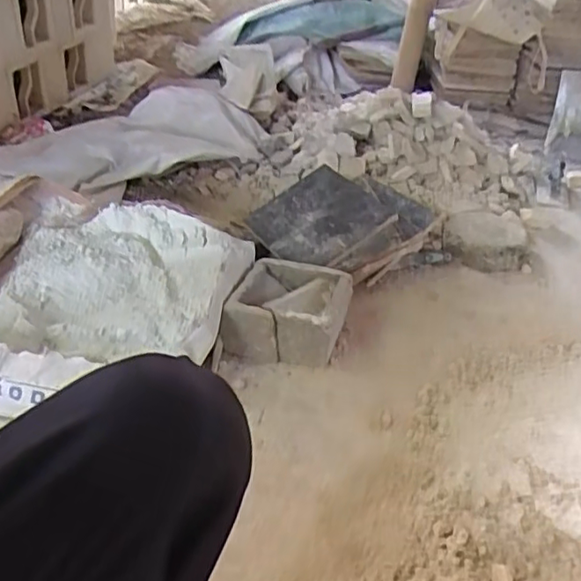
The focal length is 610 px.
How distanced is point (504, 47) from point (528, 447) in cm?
172.8

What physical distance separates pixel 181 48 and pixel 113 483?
225.3 cm

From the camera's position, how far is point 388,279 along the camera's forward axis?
1348 mm

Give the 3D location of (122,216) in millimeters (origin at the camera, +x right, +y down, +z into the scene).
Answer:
(-338, -150, 1232)

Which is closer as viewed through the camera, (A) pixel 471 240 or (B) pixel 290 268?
(B) pixel 290 268

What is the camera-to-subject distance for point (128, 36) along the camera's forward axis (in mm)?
2382

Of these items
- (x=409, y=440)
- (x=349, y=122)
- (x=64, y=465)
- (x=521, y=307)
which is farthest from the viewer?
(x=349, y=122)

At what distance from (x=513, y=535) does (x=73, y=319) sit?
76.4cm

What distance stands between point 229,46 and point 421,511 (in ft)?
4.926

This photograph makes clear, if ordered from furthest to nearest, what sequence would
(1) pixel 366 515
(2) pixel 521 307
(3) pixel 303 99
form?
(3) pixel 303 99 > (2) pixel 521 307 > (1) pixel 366 515

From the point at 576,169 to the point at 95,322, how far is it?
1.594 metres

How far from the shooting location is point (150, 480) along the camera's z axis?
12.38 inches

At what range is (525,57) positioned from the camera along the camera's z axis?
2282mm

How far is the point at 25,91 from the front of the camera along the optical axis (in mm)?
1710

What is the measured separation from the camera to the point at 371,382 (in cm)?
104.9

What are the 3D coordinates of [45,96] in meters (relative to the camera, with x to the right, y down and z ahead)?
(-0.714, -0.565, 1.782)

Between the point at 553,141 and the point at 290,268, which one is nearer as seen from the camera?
the point at 290,268

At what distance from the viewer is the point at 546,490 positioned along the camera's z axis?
0.829m

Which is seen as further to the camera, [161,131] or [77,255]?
[161,131]

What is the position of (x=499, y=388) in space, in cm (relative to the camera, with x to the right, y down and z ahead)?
(35.4, 16.6, 103.6)

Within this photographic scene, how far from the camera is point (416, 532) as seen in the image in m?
0.817

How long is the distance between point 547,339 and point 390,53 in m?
1.246

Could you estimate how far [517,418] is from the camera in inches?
35.98
